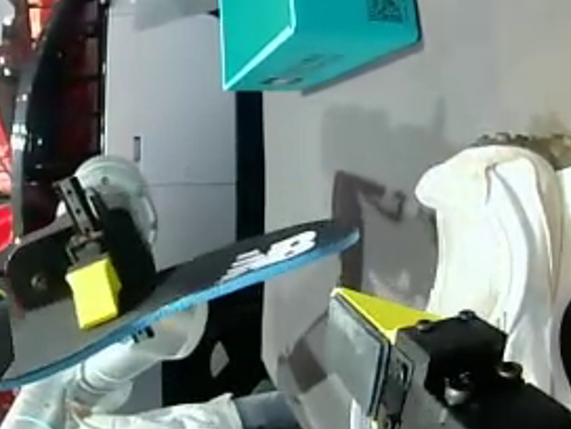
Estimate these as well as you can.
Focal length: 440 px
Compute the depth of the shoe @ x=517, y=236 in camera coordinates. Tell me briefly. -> About 0.22 meters.
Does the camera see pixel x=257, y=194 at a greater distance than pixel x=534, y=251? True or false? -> true
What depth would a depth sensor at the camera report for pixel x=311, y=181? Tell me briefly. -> Depth: 0.76 meters.
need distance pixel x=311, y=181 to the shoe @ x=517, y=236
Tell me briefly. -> 0.54 meters
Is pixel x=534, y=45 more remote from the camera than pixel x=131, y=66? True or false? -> false
